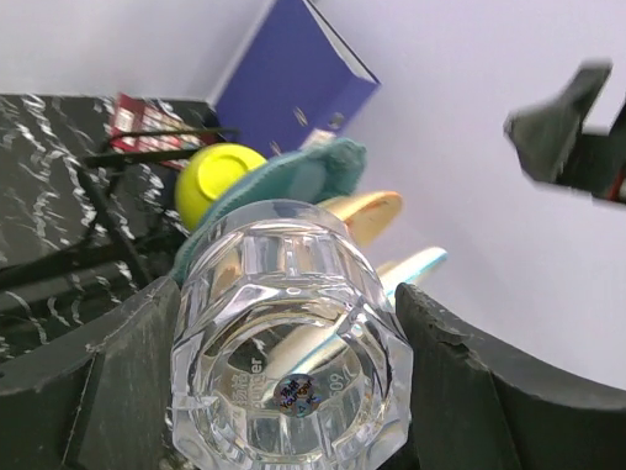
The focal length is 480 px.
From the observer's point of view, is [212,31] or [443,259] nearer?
[443,259]

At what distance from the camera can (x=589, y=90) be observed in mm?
343

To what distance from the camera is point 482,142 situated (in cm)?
81.0

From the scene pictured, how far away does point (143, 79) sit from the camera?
87.4 cm

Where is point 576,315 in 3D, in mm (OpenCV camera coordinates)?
(421, 128, 780)

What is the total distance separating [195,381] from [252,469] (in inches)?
1.07

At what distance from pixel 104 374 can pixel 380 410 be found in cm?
7.2

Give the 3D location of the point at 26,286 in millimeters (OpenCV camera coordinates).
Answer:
(-340, 61, 557)

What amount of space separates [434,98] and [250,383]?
0.81m

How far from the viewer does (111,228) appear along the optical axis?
1.246ft

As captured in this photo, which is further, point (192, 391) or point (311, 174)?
point (311, 174)

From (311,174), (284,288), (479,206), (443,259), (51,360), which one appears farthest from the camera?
(479,206)

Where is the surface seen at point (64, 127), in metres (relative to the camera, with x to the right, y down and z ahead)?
(-0.395, -0.170, 0.744)

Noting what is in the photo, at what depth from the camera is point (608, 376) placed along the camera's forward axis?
2.533 ft

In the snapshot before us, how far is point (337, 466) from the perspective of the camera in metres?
0.12

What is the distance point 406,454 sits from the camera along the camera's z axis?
0.62 metres

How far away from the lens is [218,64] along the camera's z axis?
0.97 meters

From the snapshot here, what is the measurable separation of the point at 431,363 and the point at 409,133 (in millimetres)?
818

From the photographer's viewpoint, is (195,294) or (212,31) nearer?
(195,294)

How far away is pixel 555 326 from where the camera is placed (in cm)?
80.3

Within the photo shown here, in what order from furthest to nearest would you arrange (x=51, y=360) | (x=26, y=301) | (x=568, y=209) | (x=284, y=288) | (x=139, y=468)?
(x=568, y=209), (x=26, y=301), (x=284, y=288), (x=139, y=468), (x=51, y=360)

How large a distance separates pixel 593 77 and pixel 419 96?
20.61 inches

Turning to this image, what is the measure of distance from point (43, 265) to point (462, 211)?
2.161ft
